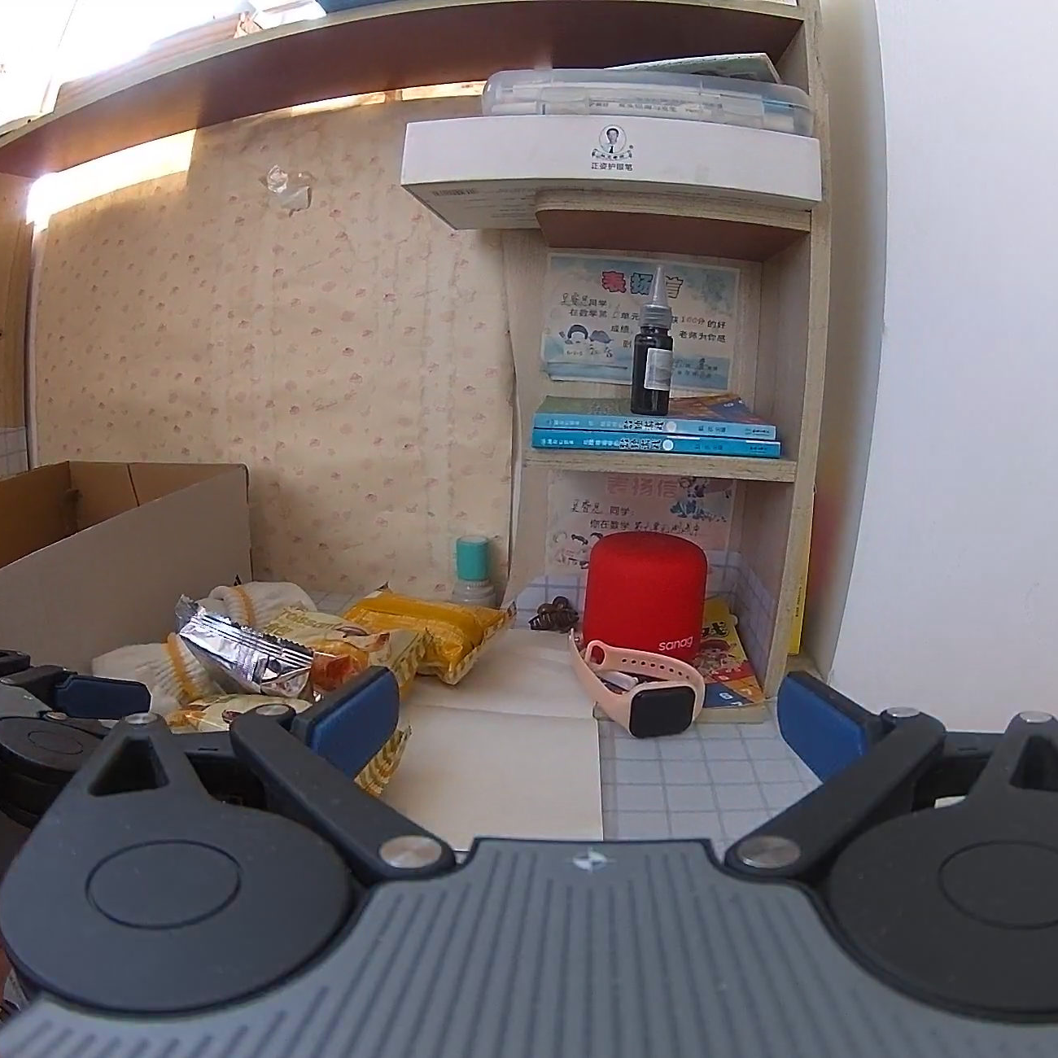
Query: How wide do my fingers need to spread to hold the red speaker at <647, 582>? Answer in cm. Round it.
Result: 7 cm wide.
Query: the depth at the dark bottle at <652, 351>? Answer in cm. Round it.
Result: That's 35 cm.
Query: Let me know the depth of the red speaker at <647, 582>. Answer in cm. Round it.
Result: Somewhere near 36 cm.
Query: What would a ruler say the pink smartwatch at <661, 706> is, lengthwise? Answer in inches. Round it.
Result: Somewhere around 3 in.
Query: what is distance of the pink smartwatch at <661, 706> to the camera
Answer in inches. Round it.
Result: About 13 in.
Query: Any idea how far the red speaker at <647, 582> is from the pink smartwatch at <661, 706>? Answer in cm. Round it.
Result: Straight line: 8 cm.
